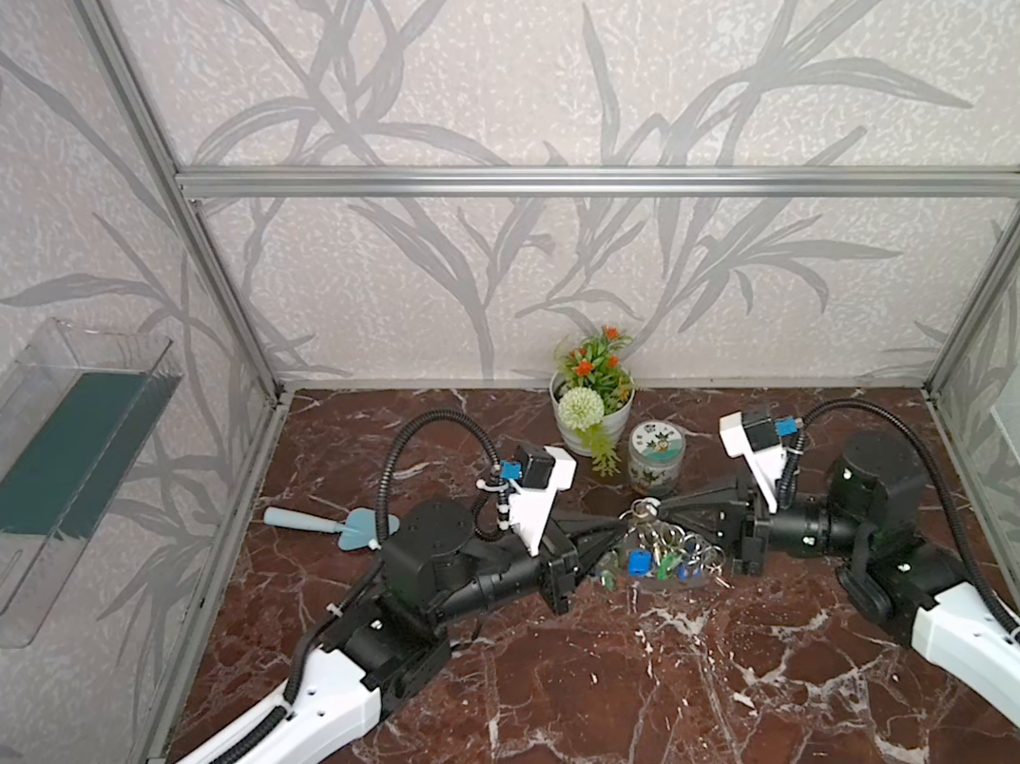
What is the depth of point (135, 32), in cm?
83.4
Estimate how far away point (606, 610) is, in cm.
96.5
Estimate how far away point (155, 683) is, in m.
0.946
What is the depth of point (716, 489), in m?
0.668
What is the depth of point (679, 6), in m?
0.830
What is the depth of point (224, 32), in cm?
84.3
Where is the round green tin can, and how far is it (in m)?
(656, 446), 1.040 m
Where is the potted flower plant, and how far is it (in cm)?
(591, 388), 102.6 cm
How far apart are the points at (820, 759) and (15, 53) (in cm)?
117.9
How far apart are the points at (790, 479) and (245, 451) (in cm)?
96.1
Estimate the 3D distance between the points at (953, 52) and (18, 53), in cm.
106.1
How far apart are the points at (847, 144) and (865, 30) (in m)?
0.144
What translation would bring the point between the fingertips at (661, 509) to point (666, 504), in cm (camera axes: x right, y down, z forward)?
0.5, -0.6, -0.7
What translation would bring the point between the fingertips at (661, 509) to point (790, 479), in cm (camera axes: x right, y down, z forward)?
10.8, -3.3, -6.0
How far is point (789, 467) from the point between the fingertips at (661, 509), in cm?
13.0
